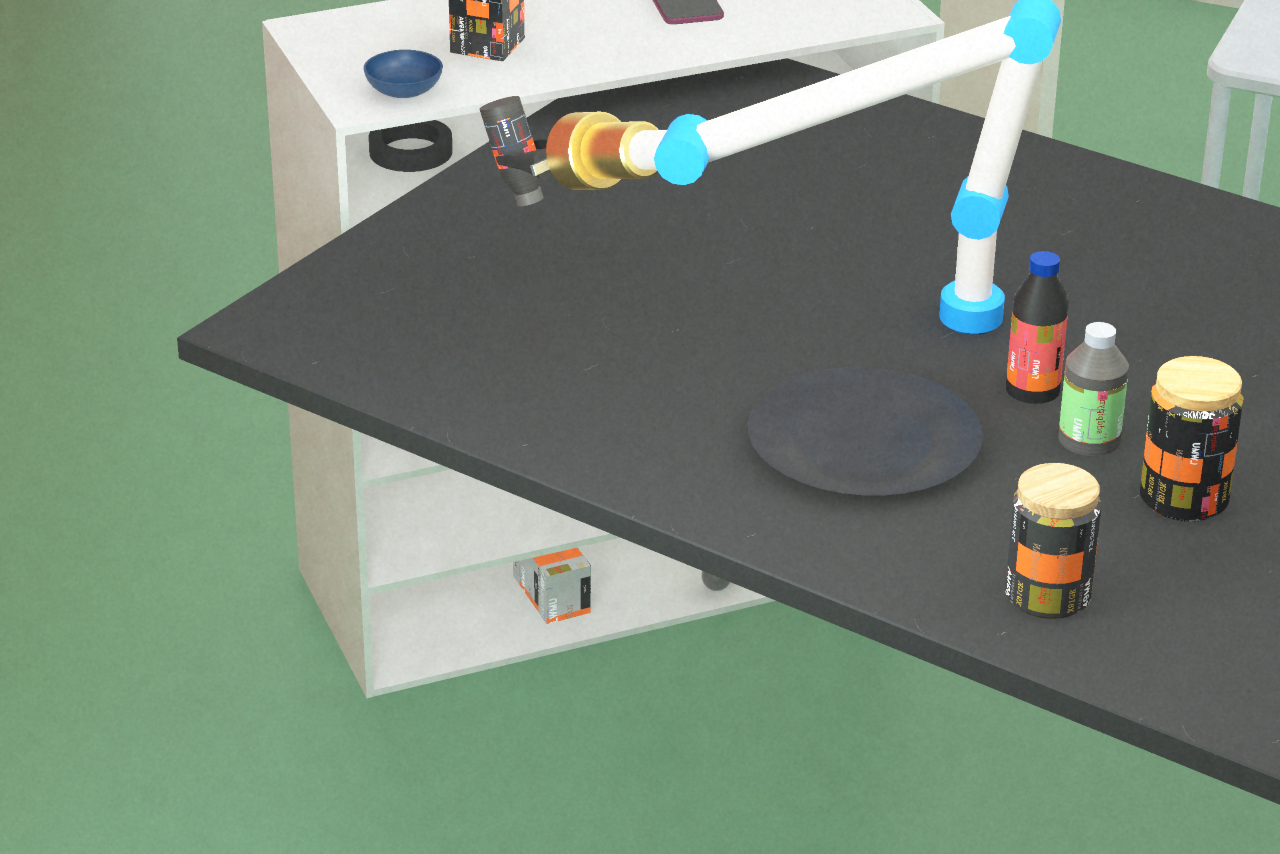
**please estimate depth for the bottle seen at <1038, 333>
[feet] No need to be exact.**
10 ft

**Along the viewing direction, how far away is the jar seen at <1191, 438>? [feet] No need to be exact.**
9 ft

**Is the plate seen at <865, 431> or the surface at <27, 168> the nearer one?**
The plate seen at <865, 431>

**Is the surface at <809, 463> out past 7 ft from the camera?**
Yep

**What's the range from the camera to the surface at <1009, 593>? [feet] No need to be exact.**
9 ft

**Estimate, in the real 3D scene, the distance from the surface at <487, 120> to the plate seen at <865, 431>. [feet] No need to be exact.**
2 ft

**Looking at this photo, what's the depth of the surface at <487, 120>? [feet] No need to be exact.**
11 ft

